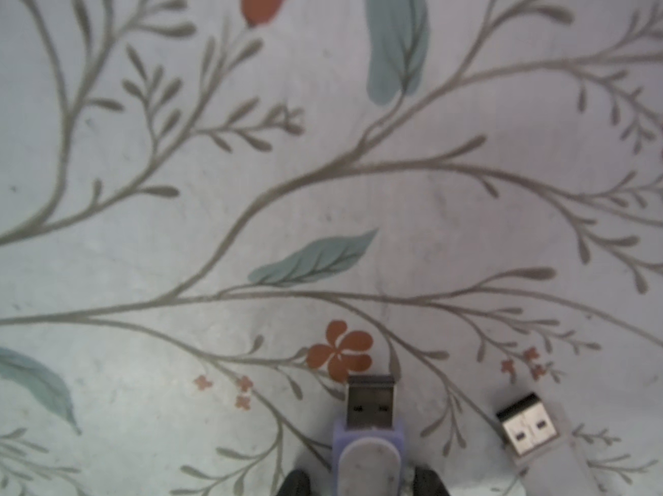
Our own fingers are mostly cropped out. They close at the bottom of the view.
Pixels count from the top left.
How far above or below the gripper's pointing line does the white usb drive @ (543, 450) sit in the in-hand camera? (in centimeters)
Estimate: 1.4 centimeters up.
How far left or right should I steer the arm to line up with the white usb drive @ (543, 450)? (in centimeters)
4.7 centimeters to the right, more or less.
